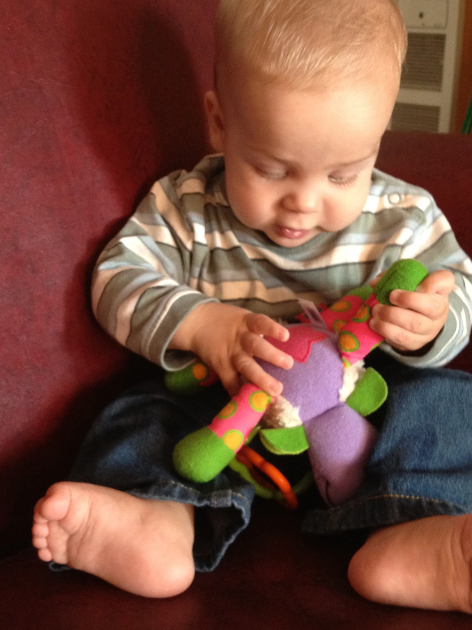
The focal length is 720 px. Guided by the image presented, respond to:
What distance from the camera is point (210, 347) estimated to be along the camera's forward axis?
2.32 ft

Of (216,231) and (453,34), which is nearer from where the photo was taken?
(216,231)

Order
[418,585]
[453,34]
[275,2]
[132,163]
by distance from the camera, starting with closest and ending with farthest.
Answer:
[418,585]
[275,2]
[132,163]
[453,34]

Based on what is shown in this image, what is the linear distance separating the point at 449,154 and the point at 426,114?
1.08 m

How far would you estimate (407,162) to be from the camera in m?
0.86

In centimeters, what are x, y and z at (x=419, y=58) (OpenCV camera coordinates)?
(46, -64, 179)

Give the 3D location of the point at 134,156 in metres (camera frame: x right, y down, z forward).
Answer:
(-0.11, -0.17, 0.80)

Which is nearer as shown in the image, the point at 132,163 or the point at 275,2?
the point at 275,2

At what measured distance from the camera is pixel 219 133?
805 mm

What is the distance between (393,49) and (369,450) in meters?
0.38

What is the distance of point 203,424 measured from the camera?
0.77 m

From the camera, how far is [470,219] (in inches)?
31.6

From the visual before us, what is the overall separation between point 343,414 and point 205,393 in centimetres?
18

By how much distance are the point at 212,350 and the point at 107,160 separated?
234mm

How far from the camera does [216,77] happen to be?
771mm

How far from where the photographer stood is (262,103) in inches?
26.5

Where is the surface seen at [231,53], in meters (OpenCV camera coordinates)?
(0.00, -0.25, 0.70)

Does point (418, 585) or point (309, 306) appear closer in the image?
point (418, 585)

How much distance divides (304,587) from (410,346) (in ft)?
0.79

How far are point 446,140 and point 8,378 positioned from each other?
56 centimetres

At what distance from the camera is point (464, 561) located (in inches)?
21.8

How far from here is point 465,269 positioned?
2.54 ft

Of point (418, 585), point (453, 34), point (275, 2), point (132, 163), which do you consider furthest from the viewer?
point (453, 34)
